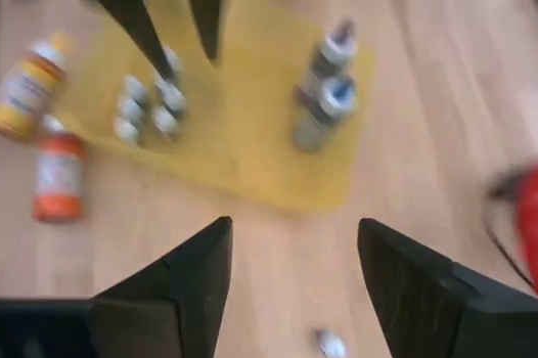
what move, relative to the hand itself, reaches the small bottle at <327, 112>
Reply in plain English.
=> About 4.1 cm right, 1.2 cm up and 19.0 cm forward.
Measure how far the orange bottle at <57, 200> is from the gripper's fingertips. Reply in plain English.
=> 25.0 cm away.
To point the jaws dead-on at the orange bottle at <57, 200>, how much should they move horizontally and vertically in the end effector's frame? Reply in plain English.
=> The in-plane displacement from the gripper axis to the orange bottle at <57, 200> amounts to 18.7 cm left and 5.6 cm down.
